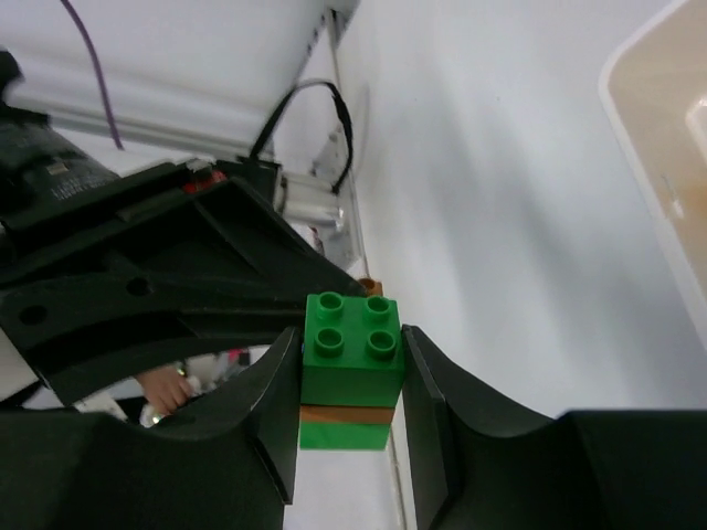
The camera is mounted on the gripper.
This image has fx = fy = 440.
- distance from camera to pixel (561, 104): 28.4 cm
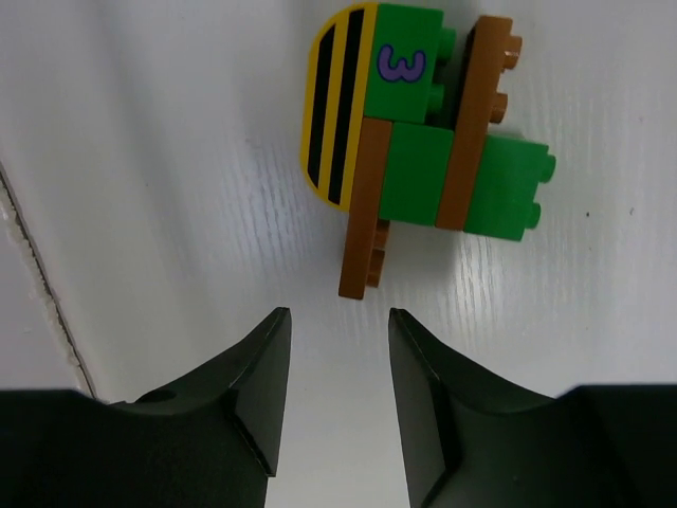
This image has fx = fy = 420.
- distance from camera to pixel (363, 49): 12.1 cm
